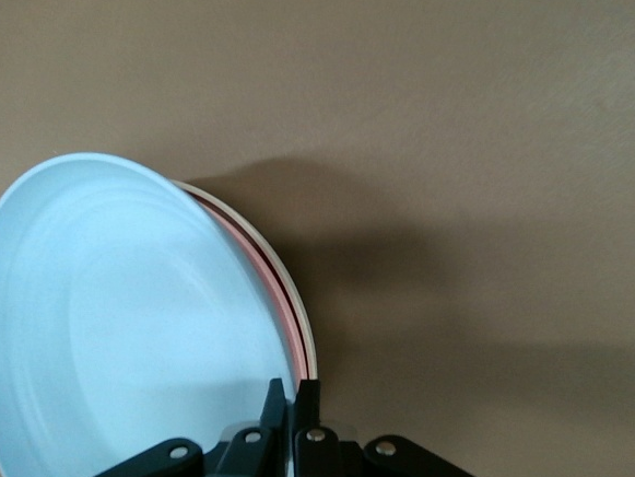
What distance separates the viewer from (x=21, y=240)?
8.10 inches

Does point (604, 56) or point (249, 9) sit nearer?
point (604, 56)

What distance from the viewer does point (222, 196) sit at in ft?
0.75

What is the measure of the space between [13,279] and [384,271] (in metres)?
0.19

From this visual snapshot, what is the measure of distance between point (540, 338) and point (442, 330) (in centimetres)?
3.9

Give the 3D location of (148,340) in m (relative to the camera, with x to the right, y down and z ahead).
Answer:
(-0.085, 0.052, 0.213)

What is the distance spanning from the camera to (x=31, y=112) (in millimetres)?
292

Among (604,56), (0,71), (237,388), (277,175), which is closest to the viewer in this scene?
(604,56)

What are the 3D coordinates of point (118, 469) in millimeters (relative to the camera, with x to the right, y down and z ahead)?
(-49, 57, 102)

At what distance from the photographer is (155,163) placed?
246mm

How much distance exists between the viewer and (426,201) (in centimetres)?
18.2

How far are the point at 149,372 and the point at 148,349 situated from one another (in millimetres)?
12

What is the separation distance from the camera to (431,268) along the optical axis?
7.24 inches

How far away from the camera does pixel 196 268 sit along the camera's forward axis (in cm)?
19.3

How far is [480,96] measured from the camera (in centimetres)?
16.9

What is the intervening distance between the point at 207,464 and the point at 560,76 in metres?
0.18

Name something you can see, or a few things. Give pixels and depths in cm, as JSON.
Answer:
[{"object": "beige plate", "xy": [304, 326], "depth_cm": 18.3}, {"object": "pale blue plate", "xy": [114, 335], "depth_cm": 22.0}]

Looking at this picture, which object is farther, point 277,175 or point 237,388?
point 277,175
